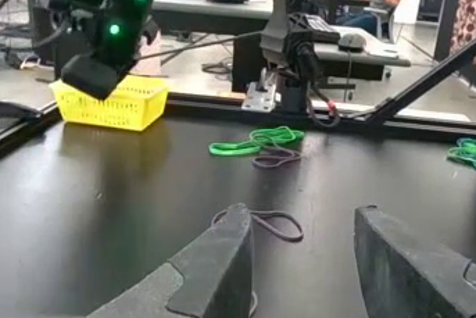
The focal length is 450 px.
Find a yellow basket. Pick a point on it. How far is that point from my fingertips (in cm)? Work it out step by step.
Where the fingertips would meet: at (306, 225), depth ≈ 11.0 cm
Yellow basket: at (132, 107), depth ≈ 65.2 cm
Forward = object depth − fingertip depth = 65.2 − 11.0 = 54.2 cm
Right of the fingertips ≈ -20.2 cm
Down from the fingertips ≈ -7.6 cm
Straight-line distance = √(forward² + right² + down²) = √(54.2² + (-20.2)² + (-7.6)²) = 58.3 cm
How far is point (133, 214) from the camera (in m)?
0.456
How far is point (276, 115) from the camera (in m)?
0.753
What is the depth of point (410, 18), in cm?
408.5
